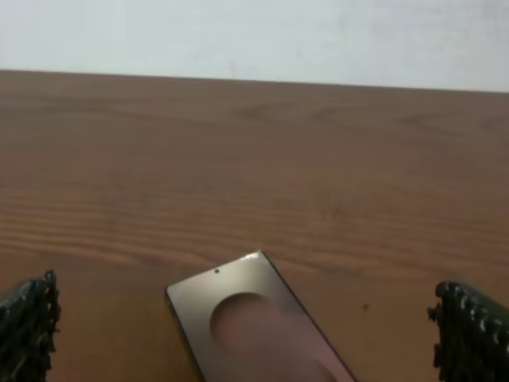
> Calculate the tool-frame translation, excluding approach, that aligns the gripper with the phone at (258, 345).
0.1 cm to the right / 14.3 cm down.
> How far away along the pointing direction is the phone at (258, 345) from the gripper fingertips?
About 10.8 cm.
